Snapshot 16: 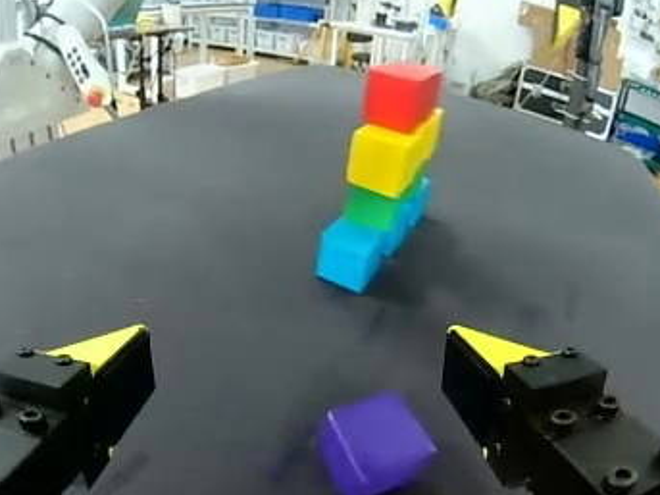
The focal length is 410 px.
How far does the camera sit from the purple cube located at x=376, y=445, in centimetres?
13 cm
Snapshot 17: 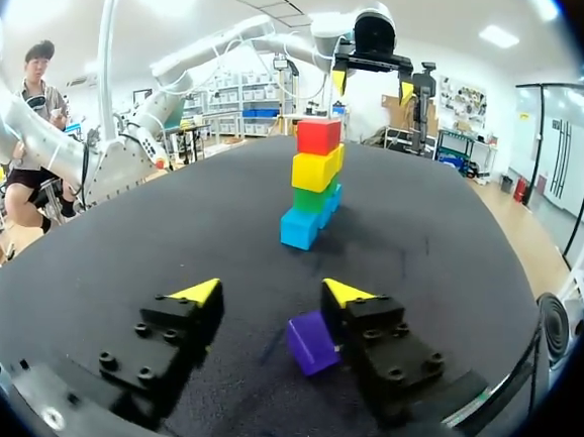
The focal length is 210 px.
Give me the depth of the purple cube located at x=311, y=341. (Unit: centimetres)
10 cm
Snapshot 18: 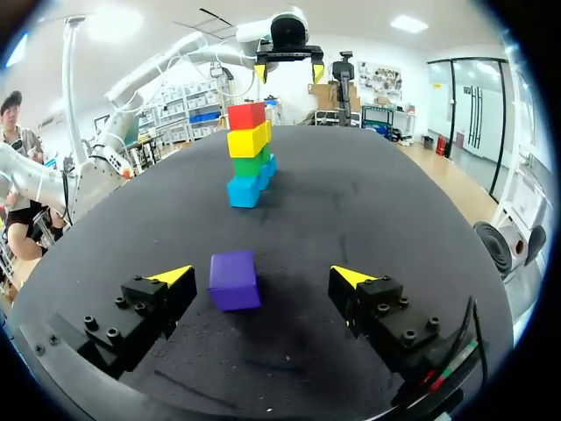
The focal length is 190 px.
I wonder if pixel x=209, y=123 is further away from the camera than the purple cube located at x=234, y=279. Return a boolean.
true
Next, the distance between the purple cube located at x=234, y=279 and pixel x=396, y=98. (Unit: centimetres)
503 cm
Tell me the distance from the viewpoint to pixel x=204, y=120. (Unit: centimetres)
421 cm
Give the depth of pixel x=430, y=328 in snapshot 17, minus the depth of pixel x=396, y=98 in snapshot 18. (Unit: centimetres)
-299 cm
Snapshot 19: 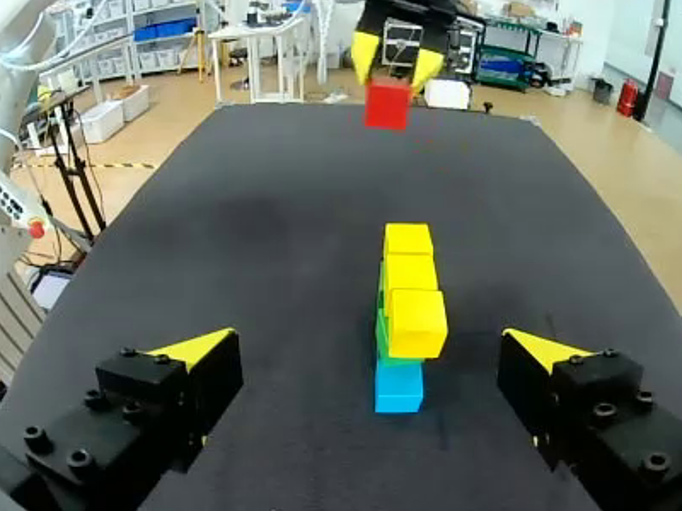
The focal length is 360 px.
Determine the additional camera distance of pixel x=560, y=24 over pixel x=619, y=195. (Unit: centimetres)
142 cm
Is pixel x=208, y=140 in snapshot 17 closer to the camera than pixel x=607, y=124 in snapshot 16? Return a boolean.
false
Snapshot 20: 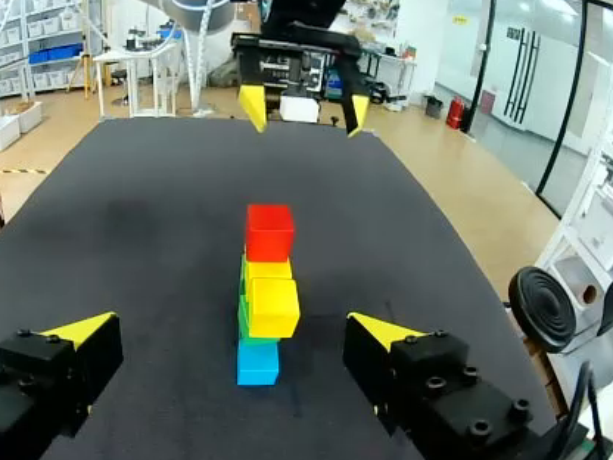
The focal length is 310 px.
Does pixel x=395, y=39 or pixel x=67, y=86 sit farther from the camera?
pixel x=395, y=39
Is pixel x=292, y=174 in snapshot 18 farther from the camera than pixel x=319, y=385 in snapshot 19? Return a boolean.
true
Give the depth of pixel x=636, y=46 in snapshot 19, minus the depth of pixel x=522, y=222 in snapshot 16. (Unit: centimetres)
244 cm
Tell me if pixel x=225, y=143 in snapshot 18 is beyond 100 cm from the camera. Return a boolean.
false
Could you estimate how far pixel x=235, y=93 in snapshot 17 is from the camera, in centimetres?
433 cm
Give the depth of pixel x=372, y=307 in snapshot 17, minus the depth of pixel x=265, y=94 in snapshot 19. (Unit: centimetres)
-278 cm
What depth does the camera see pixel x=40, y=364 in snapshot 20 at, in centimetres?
5 cm
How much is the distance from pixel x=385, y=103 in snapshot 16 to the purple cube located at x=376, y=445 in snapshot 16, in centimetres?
16 cm
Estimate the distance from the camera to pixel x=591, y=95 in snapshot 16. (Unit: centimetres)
204 cm
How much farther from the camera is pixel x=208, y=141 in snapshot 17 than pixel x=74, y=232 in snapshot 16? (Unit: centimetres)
399 cm
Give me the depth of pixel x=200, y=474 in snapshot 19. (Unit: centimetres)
20 cm
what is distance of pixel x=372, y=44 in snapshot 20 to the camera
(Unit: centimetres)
396 cm
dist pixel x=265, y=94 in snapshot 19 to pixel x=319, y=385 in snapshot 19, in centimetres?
305 cm
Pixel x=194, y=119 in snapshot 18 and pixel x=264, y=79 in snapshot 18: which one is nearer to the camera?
pixel x=264, y=79 in snapshot 18
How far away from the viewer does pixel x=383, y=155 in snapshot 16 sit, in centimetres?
20 cm
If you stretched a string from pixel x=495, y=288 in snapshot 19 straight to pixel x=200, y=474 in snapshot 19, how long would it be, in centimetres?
30 cm
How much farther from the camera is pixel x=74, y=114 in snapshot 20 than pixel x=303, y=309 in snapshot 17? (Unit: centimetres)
227 cm
